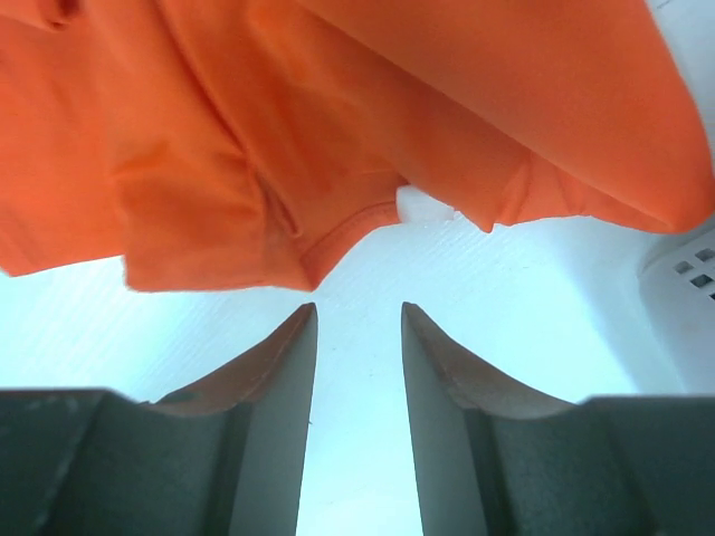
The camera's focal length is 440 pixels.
From where the picture was taken, pixel column 473, row 386 is about 8.2 cm away.
The camera's distance to pixel column 550, row 348 comes out to 25.5 cm.
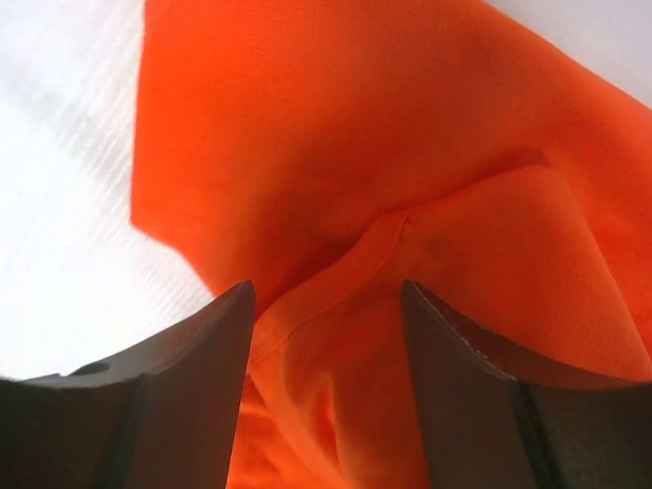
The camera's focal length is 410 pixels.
From where the picture was taken, pixel column 7, row 142 is about 17.7 cm away.
The camera's distance to pixel column 354, row 134 comes out to 14.2 cm.
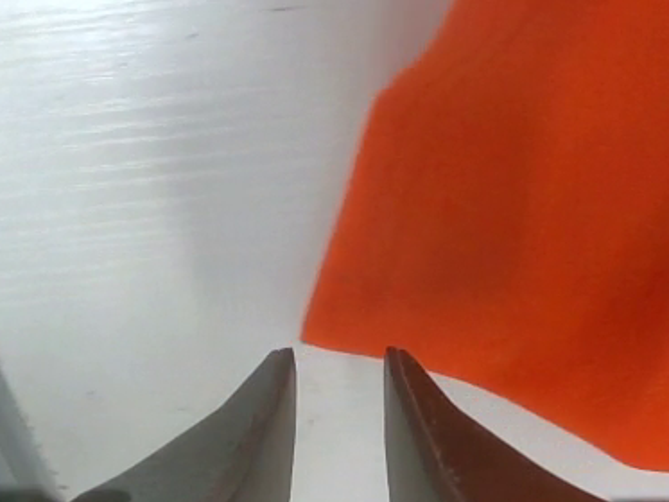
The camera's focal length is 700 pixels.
From where the picture was taken, pixel column 635, row 101 is about 14.1 cm away.
The camera's distance to pixel column 198, row 76 comes out to 14.6 cm.
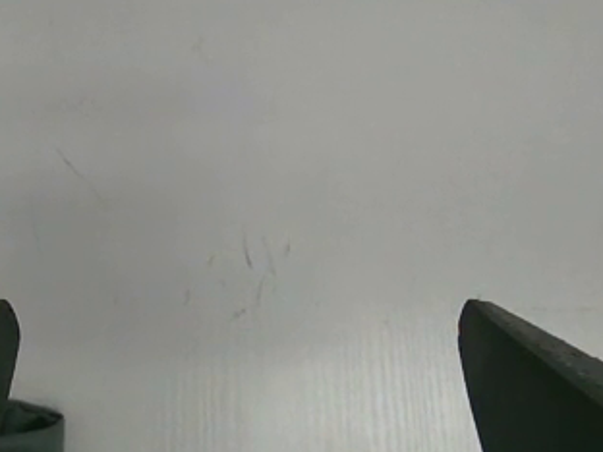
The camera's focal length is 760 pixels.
From where the picture was taken, pixel column 325, row 310 is about 39.2 cm away.
The camera's distance to pixel column 254, row 360 comes out to 38.7 cm.
